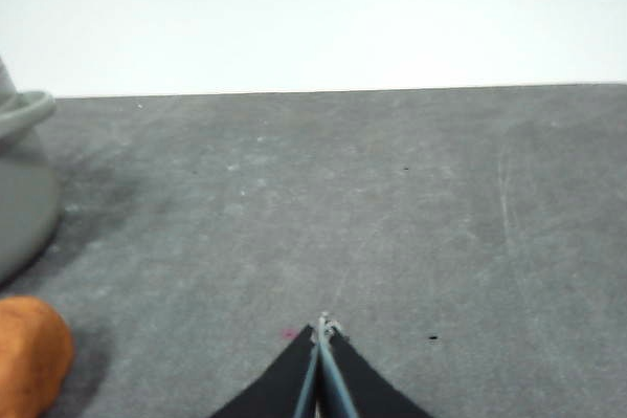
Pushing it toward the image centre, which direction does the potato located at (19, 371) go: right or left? Right.
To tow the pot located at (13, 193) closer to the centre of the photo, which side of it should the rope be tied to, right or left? Right.
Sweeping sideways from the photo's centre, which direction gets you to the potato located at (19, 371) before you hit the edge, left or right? Left.
